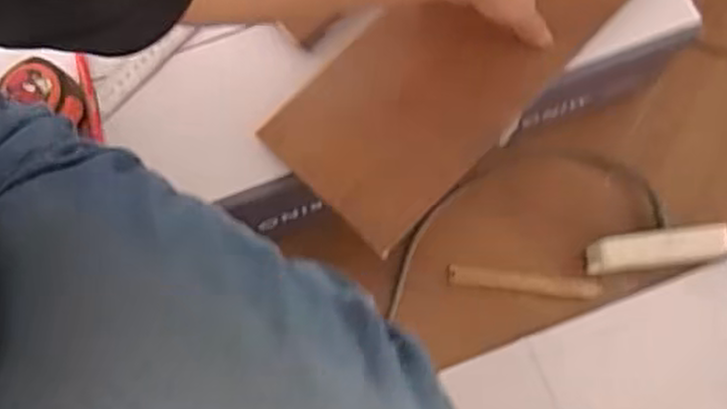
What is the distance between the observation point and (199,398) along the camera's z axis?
0.995 feet

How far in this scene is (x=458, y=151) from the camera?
2.046ft

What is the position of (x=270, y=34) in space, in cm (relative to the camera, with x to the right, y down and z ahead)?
(-8.4, -15.3, 67.5)

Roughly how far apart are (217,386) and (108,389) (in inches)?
1.96

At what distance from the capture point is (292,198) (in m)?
0.670

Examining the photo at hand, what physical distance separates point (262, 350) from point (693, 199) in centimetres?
66.0

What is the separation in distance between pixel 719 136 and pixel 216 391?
712mm

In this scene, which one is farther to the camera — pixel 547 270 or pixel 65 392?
pixel 547 270

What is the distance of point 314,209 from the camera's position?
0.723 m

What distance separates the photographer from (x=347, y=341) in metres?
0.335

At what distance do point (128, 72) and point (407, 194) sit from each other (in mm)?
278

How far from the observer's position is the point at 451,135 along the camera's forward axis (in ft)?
2.046

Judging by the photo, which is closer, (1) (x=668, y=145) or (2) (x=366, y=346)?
(2) (x=366, y=346)

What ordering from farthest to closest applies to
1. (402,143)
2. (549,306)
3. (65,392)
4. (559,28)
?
(549,306), (559,28), (402,143), (65,392)

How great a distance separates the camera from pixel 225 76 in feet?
2.192

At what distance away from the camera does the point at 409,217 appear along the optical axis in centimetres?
62.6

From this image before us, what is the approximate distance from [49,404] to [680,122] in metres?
0.724

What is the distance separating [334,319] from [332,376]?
0.121ft

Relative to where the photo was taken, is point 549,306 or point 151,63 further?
point 549,306

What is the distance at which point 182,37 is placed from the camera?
2.213ft

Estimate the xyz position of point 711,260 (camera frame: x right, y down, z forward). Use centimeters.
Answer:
(36.2, 5.9, 78.3)

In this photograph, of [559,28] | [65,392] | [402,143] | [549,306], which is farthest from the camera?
[549,306]

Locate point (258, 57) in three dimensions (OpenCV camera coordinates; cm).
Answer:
(-9.4, -13.1, 66.9)
